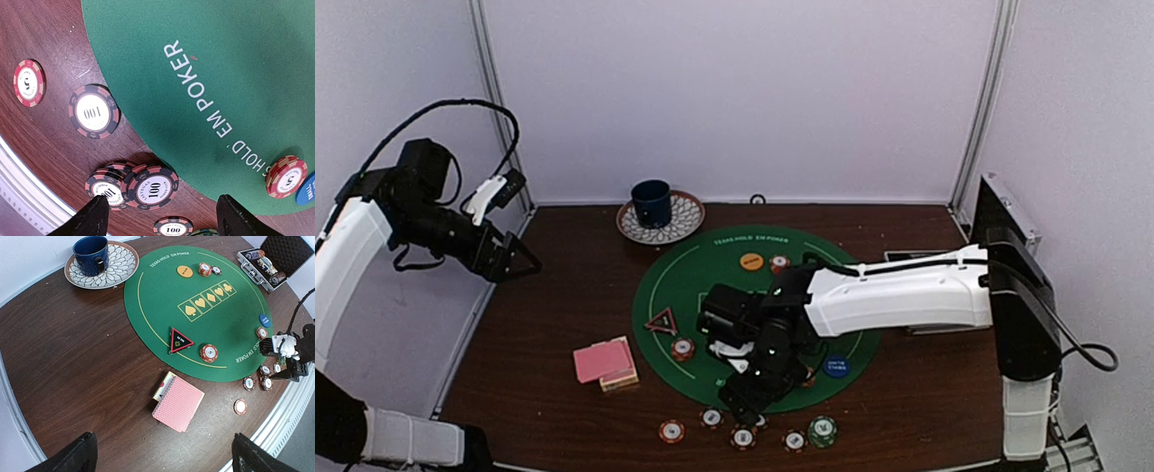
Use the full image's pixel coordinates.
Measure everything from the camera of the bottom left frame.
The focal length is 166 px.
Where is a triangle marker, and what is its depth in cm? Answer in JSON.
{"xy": [180, 340], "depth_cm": 37.3}
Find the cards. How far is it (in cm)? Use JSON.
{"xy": [178, 403], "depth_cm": 30.8}
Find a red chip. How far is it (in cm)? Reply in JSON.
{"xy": [208, 352], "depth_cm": 37.0}
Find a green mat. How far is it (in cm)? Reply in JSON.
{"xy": [162, 300], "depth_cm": 40.8}
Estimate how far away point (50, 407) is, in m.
0.290
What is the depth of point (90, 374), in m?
0.327
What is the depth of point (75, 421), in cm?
29.4
